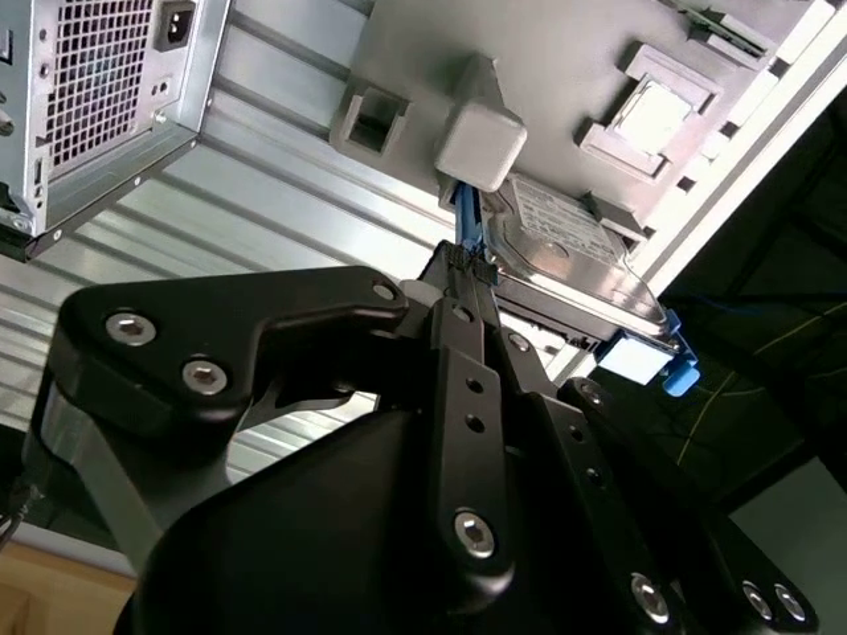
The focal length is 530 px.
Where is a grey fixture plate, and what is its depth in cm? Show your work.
Pixel: (560, 52)
Endpoints: (352, 72), (724, 119)
Span in the image = √((724 − 352)² + (119 − 72)²) = 375 px
Physical span ≈ 22.6 cm
Distance from the camera = focal length × physical span ÷ span in the image = 530 × 22.6 ÷ 375 = 31.9 cm
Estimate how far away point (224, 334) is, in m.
0.080
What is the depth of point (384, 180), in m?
0.357
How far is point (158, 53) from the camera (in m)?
0.269
